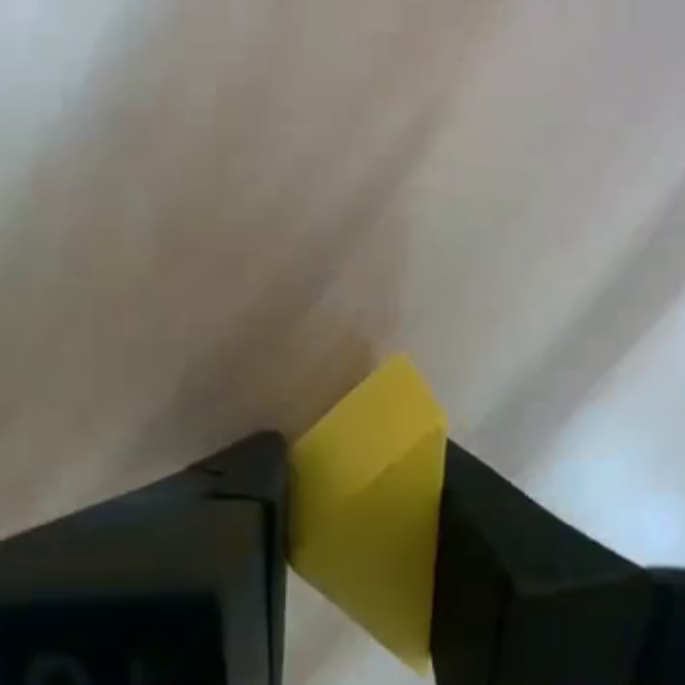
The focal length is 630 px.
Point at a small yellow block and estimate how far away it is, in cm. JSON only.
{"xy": [369, 452], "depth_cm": 8.7}
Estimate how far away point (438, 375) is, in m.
0.113
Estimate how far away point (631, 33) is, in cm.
10.2
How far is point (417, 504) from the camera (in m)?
0.076
